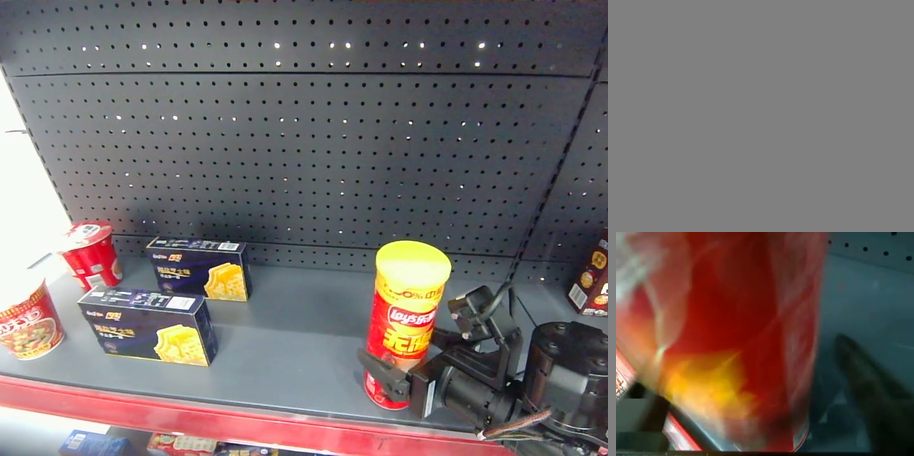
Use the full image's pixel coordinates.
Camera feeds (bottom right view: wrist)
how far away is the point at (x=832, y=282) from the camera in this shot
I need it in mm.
Roughly 273 mm.
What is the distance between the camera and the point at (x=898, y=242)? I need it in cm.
Roughly 24.4 cm.
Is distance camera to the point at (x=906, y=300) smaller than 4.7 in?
No.
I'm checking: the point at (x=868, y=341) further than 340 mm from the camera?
No.
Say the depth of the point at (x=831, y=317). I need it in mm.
Roughly 241 mm.
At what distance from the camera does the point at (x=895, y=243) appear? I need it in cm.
Roughly 24.6 cm.
